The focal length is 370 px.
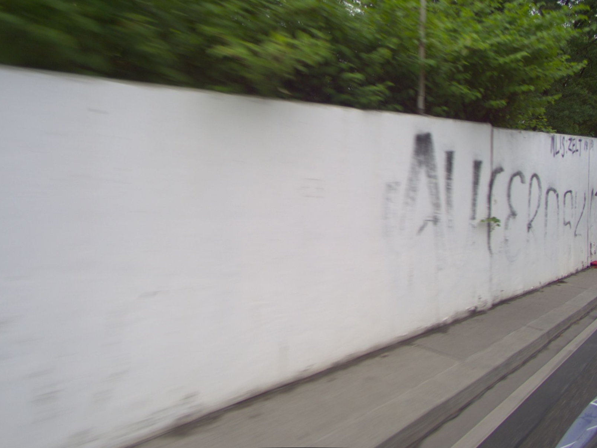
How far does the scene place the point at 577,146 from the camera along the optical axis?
9.72 meters

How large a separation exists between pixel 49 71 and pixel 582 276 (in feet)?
37.2

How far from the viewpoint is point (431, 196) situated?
15.0ft

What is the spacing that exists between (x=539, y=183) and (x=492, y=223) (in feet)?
8.24

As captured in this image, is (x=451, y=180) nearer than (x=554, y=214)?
Yes

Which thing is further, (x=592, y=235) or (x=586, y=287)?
(x=592, y=235)

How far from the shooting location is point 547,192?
779 centimetres

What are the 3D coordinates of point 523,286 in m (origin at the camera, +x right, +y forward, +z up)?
(4.18, 6.80, -1.12)

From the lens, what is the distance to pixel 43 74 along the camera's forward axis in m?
1.95

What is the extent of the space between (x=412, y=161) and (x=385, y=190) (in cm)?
60

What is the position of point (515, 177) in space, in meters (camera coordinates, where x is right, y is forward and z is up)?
(3.86, 6.50, 0.80)

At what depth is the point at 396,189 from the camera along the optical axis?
412cm

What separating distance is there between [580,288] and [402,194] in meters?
5.93

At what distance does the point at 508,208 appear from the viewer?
6.29 m

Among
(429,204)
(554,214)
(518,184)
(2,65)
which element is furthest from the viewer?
(554,214)

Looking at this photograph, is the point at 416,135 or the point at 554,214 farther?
the point at 554,214

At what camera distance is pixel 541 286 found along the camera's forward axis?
7565 millimetres

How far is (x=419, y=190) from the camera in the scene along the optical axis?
175 inches

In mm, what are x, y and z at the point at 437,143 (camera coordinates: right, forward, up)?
(1756, 4642, 979)

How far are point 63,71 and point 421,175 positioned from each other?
12.0 feet

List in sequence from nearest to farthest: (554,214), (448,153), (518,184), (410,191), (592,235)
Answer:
(410,191)
(448,153)
(518,184)
(554,214)
(592,235)

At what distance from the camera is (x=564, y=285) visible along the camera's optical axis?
7792mm

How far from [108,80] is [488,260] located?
5558mm
